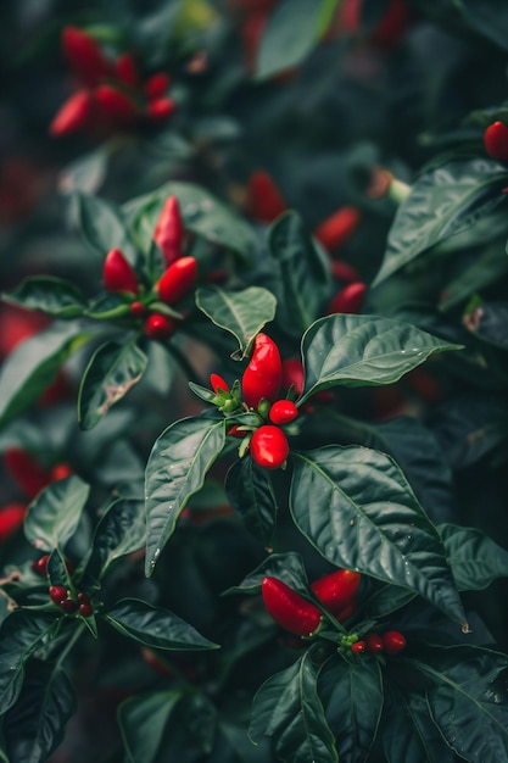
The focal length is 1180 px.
What depth does the camera see the cluster of red chili peppers near 333,603 at in centimetres? Roughly is fine. -> about 40 cm
Range to point 302,621 in centimetres? Roughly is fine. -> about 39 cm
How far away does point 251,307 sit from the point where this was shot in centimetres? Roughly is fine. -> about 41 cm
